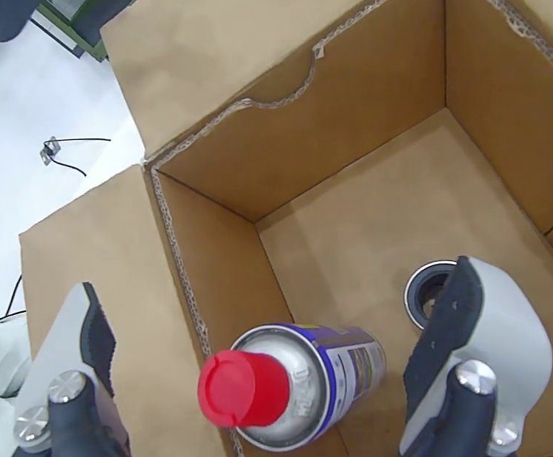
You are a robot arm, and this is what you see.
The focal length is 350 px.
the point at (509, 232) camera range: 11 in
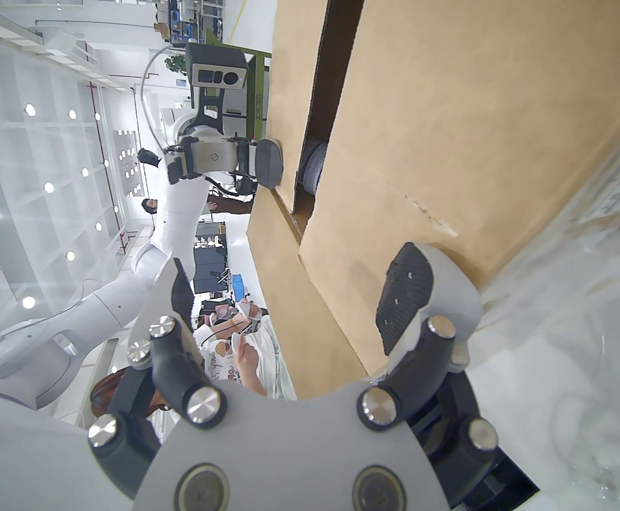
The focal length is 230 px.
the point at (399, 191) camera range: 5 in
